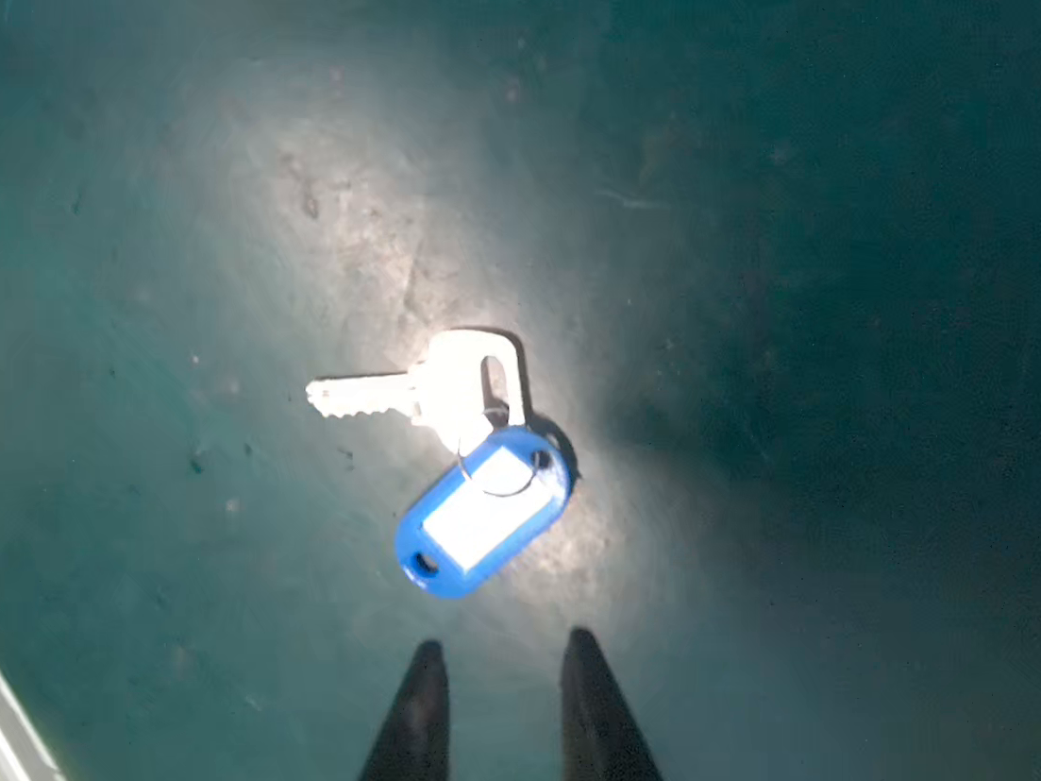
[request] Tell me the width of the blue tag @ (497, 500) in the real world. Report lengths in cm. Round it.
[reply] roughly 2 cm
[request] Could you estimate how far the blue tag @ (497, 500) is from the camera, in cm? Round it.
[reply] roughly 13 cm
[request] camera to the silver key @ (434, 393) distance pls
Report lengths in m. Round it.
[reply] roughly 0.14 m
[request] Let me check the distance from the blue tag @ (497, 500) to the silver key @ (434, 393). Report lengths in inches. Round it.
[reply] roughly 1 in
